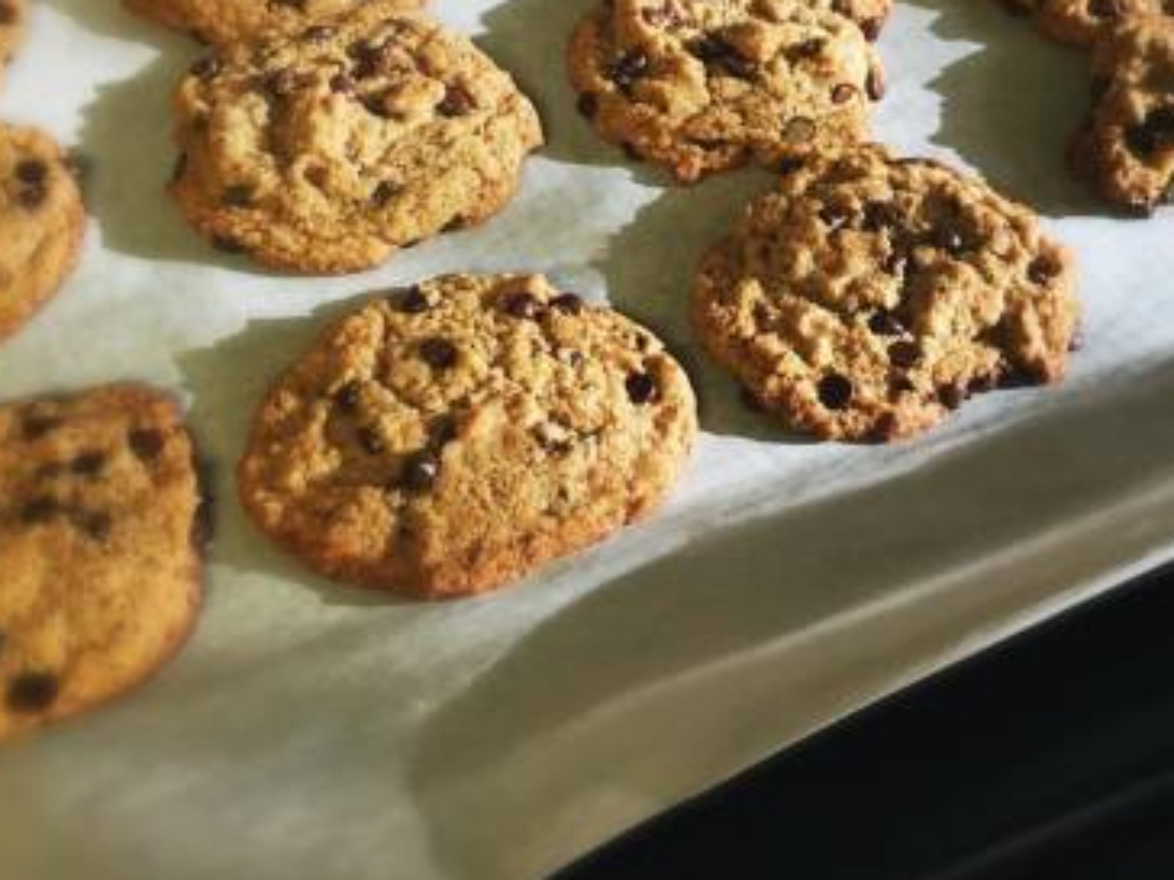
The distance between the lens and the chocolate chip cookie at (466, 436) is 40 cm.
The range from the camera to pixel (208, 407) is 40 cm.
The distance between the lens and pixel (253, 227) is 41 cm.
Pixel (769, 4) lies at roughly 44 cm from the camera.
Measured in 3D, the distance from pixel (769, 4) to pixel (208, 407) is 12 cm.
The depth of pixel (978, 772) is 40 cm.
